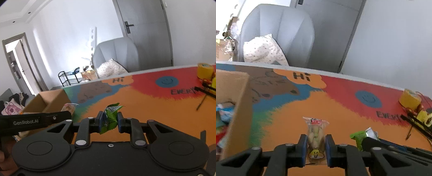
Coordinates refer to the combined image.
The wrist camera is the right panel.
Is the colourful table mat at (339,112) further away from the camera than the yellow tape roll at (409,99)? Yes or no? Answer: no
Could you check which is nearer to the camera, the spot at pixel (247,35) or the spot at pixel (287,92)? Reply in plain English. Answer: The spot at pixel (287,92).
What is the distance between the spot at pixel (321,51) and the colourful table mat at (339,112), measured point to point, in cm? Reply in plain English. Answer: Approximately 171.5 cm.
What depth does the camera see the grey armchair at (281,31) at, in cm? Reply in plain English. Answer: Somewhere near 93.8 cm.
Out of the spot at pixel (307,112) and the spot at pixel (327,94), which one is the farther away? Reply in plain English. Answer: The spot at pixel (327,94) sits farther back.
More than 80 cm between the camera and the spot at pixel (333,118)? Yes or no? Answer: no
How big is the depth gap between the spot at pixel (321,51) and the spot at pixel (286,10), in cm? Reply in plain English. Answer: It's 107.4 cm farther away.
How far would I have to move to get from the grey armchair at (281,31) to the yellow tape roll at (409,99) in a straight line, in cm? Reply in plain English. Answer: Around 84.2 cm, point to point.
